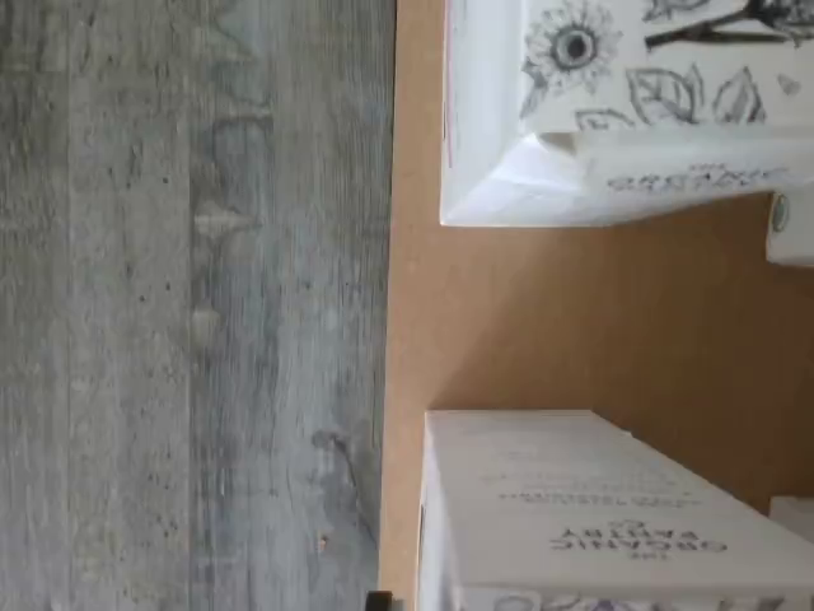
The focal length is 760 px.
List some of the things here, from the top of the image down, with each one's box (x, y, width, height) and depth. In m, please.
1. white printed box: [441, 0, 373, 225], 0.112 m
2. white printed box: [417, 411, 397, 200], 0.154 m

